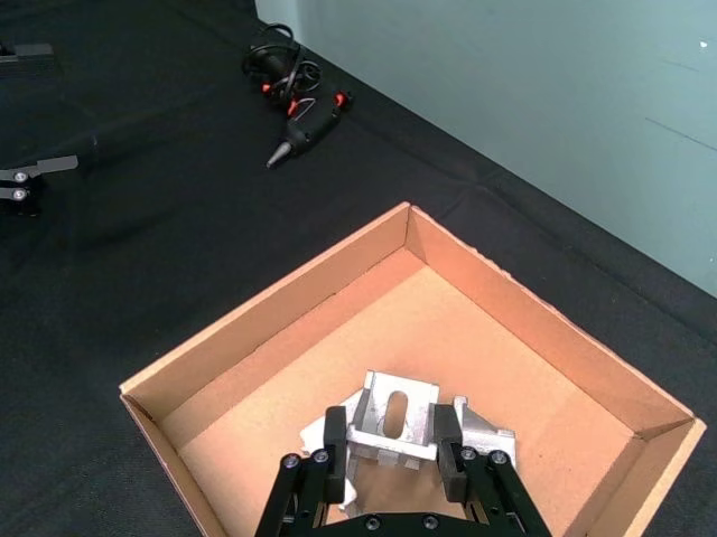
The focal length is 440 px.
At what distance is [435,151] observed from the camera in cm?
39.2

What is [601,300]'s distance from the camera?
0.300 metres

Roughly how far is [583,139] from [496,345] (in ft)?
1.497

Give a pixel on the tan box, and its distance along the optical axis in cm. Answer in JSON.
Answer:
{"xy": [281, 319], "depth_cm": 26.7}

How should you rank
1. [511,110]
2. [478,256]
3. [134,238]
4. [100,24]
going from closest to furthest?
[478,256], [134,238], [100,24], [511,110]

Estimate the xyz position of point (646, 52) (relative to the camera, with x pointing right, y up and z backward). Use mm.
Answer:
(325, 245, -490)

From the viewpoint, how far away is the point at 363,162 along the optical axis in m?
0.381

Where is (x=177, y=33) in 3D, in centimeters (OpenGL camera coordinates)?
(-21.3, 28.0, -51.7)

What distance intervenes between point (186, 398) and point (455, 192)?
0.249m

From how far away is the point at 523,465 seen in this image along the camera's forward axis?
23.0cm

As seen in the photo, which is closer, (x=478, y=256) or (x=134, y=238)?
(x=478, y=256)

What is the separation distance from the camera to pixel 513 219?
0.343 m

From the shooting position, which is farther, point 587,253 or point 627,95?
point 627,95

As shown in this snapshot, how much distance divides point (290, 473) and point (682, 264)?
64.8 centimetres

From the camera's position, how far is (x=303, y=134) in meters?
0.374

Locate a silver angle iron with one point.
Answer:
(392, 417)

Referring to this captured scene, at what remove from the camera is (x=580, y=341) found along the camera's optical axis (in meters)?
0.241

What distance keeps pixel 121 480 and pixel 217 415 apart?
2.14 inches

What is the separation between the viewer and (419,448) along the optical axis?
6.07 inches
